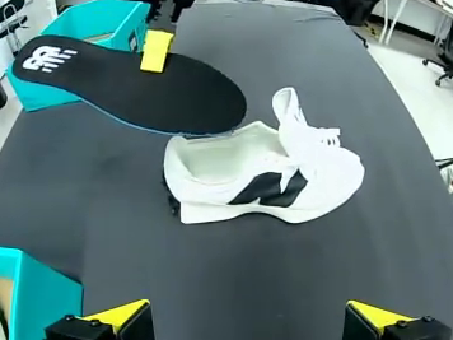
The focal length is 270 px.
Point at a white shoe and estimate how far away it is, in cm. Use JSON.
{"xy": [293, 172], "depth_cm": 33.3}
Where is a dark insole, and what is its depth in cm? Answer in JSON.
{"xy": [191, 101], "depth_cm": 23.7}
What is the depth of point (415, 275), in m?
0.356
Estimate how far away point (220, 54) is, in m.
0.594
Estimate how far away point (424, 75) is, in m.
2.164
